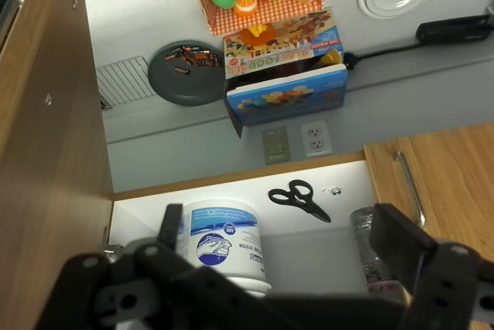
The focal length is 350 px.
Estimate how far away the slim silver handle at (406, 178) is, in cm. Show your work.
True size ~ 11.2 cm
Edges: (397, 152), (423, 225)
Size in the image = sqrt((423 - 397)**2 + (225 - 152)**2) = 77 px
Distance = focal length * true size / size in the image = 350 * 11.2 / 77 = 50.9 cm
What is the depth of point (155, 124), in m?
1.24
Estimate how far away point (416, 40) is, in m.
1.01
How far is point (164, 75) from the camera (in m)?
1.10
